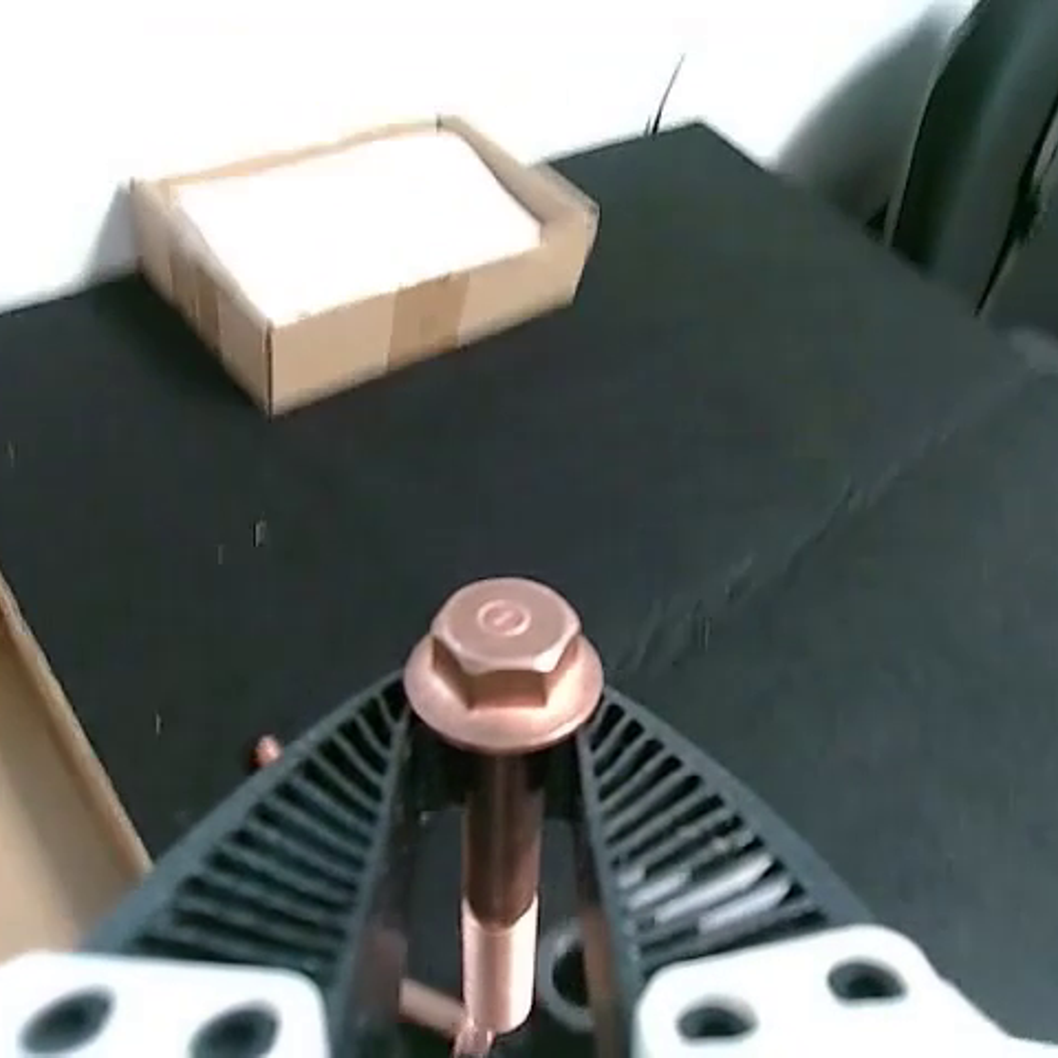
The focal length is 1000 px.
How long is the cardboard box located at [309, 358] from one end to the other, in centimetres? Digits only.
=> 21.5
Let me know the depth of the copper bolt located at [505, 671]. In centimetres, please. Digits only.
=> 10.7
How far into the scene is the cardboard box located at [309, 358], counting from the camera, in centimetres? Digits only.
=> 44.5
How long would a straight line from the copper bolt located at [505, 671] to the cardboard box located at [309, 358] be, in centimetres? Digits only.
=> 36.7
